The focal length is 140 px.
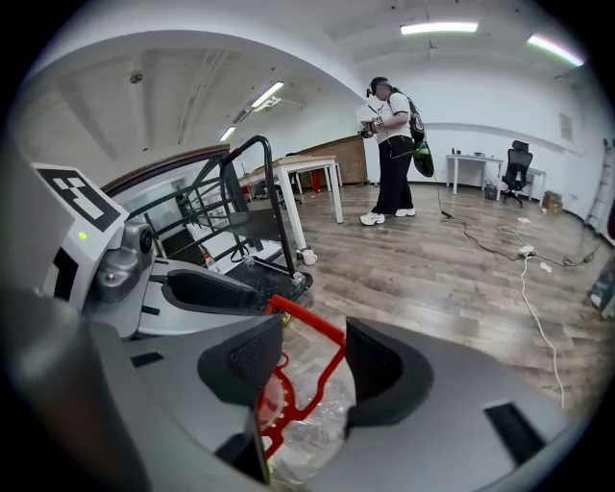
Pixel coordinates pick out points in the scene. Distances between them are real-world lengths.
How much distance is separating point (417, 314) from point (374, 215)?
115.9 cm

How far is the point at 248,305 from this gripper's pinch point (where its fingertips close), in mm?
73

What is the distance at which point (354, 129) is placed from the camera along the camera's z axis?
3163mm

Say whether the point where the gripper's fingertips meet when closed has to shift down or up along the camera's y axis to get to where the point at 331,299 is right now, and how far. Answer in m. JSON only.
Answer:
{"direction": "down", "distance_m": 0.236}

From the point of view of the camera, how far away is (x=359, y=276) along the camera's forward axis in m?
0.872

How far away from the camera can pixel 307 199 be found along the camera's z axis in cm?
347.6

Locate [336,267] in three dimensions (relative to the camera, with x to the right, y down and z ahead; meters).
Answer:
(0.187, 0.144, 1.001)

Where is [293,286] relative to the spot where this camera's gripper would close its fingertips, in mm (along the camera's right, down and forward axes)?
(-71, 135, 563)

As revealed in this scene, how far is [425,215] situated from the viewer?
141.8 cm

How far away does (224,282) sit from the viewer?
134 mm

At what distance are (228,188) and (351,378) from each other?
144.2 centimetres

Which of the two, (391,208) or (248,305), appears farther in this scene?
(391,208)

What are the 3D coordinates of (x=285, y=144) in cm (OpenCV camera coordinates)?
(-89.1, -376.8, 464.9)

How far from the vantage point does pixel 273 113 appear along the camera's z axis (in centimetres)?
411.3

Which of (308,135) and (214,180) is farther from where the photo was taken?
(308,135)

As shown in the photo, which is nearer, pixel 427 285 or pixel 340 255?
pixel 427 285

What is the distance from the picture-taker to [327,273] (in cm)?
96.7

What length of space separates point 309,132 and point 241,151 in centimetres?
464.4

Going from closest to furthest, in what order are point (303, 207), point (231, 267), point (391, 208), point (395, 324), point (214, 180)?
point (395, 324)
point (214, 180)
point (231, 267)
point (391, 208)
point (303, 207)

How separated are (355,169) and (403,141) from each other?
310.9cm

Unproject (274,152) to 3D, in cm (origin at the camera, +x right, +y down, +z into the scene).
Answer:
(-143.4, -380.2, 512.6)

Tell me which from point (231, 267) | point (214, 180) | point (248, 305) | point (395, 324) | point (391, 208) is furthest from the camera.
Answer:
point (391, 208)

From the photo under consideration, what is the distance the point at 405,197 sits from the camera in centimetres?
143.0

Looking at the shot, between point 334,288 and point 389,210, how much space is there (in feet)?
3.718

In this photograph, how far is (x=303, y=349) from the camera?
54.8 centimetres

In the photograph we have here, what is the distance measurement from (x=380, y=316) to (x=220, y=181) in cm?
114.0

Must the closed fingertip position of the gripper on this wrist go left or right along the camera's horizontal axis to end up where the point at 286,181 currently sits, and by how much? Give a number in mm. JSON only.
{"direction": "left", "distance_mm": 155}
